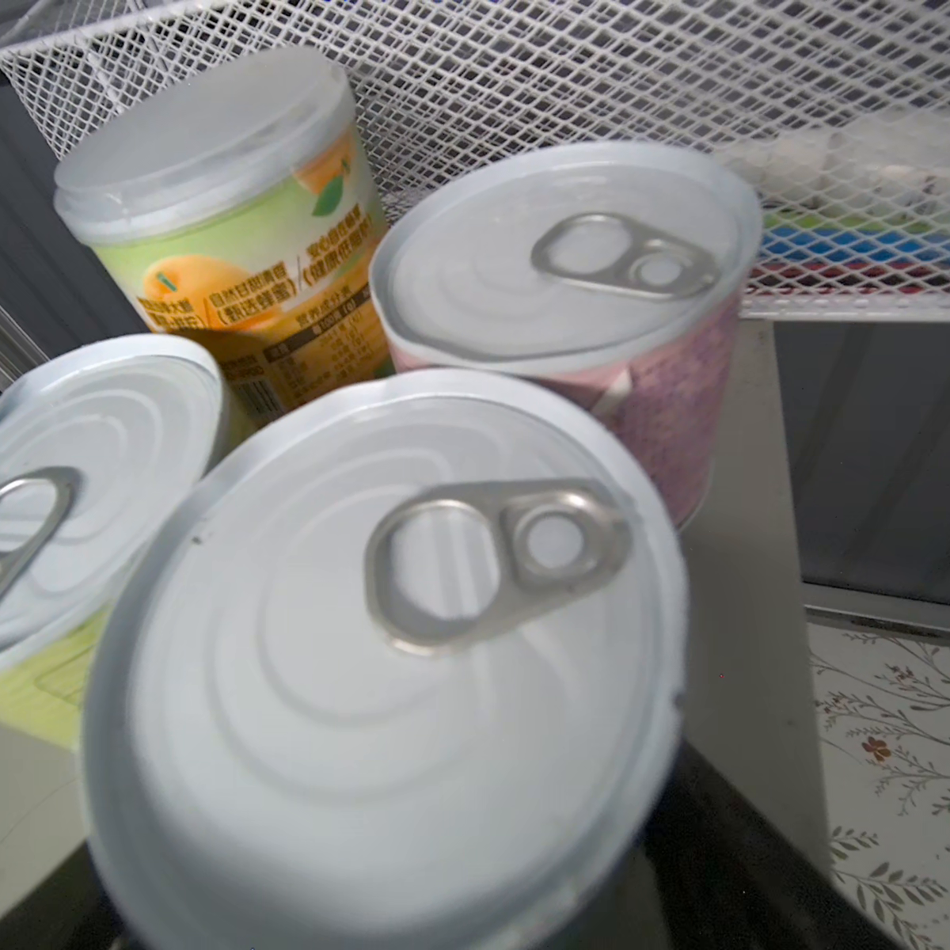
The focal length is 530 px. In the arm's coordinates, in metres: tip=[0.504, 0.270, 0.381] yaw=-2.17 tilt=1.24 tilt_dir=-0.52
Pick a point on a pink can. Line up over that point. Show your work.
Pink can: pixel (562, 271)
Going straight down, the gripper lands at: (431, 767)
Offset right in the image: about 0.037 m
Offset up in the image: about 0.063 m
Image right, in the arm's axes = (cos(yaw), sin(yaw)) = (cos(-2.17), sin(-2.17)) = (-0.564, -0.826)
Image up, in the arm's axes = (-sin(yaw), cos(yaw)) = (0.826, -0.564)
Move = offset right * image right + offset up * image up = 0.037 * (-0.564, -0.826) + 0.063 * (0.826, -0.564) = (0.031, -0.066) m
New position = tip + move = (0.504, 0.270) + (0.031, -0.066) = (0.535, 0.204) m
Distance to move = sqrt(0.031^2 + (-0.066)^2) = 0.073 m
Lined up before the move (within 0.02 m)? 0.073 >= 0.02, so no
